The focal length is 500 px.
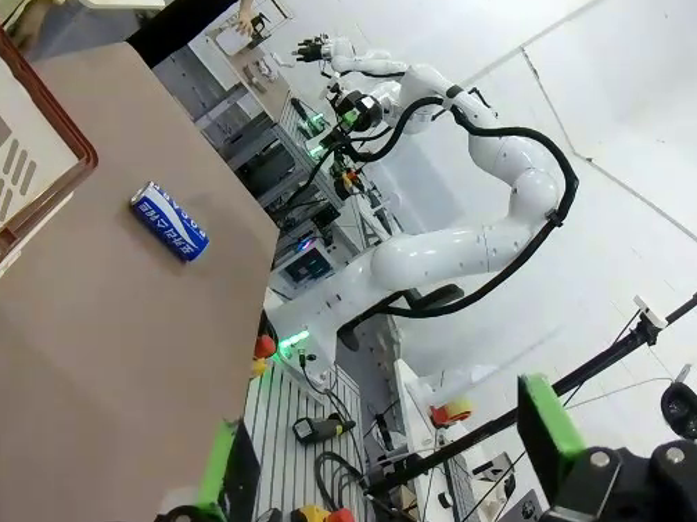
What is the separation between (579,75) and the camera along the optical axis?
2949 millimetres

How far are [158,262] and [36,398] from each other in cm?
38.6

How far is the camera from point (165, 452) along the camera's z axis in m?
0.55

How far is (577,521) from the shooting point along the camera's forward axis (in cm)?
7.9

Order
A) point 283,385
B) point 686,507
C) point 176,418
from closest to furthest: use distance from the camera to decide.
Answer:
1. point 686,507
2. point 176,418
3. point 283,385

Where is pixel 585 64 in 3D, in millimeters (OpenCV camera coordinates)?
(1578, -1303, 2917)

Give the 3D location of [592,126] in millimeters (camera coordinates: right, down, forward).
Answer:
(1685, -921, 3112)

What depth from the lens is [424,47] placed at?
288.8cm

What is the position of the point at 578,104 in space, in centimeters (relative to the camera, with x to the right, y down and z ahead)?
(155.2, -104.9, 303.8)

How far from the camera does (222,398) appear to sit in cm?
74.9

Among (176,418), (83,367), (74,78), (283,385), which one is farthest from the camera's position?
(283,385)

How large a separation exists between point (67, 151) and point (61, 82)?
52.1cm

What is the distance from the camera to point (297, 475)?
854 mm

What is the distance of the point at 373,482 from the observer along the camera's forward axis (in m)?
1.03

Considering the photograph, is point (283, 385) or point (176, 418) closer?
point (176, 418)

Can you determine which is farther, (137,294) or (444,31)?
(444,31)

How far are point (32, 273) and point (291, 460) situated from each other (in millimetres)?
568

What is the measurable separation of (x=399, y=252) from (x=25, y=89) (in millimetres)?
765

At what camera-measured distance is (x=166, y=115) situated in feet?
3.67

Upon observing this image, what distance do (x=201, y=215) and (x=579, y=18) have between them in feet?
9.55

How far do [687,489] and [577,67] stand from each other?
3458 millimetres

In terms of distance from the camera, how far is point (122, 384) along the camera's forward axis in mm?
546

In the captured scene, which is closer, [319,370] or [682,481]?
[682,481]
